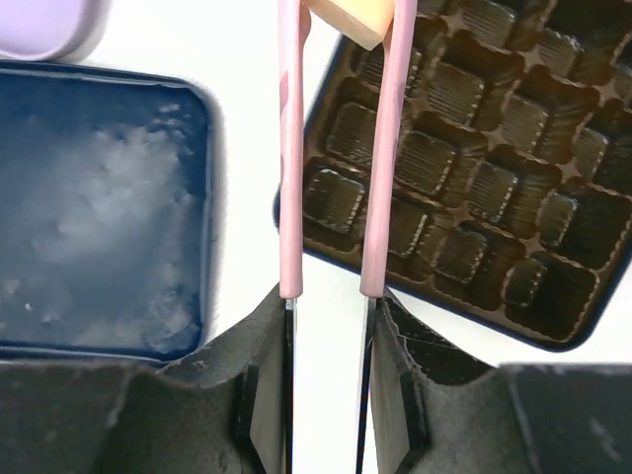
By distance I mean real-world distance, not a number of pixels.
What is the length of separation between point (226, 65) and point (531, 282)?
230 millimetres

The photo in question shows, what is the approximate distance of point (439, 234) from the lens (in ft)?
0.781

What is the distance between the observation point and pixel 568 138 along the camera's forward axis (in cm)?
22.6

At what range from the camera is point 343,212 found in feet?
0.879

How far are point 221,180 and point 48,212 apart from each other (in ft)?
0.371

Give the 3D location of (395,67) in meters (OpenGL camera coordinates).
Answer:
(0.022, 0.046, -0.115)

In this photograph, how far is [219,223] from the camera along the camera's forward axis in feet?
0.908

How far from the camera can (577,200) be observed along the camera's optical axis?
0.836ft

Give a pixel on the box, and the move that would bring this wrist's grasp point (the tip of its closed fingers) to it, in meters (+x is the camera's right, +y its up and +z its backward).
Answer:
[552, 168], offset (0.119, 0.054, -0.069)

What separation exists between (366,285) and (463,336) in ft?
0.618

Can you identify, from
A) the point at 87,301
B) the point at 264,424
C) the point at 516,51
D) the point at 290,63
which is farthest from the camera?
the point at 87,301

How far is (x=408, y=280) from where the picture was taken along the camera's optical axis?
0.223m

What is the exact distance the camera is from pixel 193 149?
269 millimetres

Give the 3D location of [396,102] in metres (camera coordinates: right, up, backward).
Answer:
(0.022, 0.037, -0.117)

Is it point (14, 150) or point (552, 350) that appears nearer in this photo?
point (552, 350)

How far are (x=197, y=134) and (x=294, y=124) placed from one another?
17.1 centimetres

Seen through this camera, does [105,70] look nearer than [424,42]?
No

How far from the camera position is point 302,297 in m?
0.282
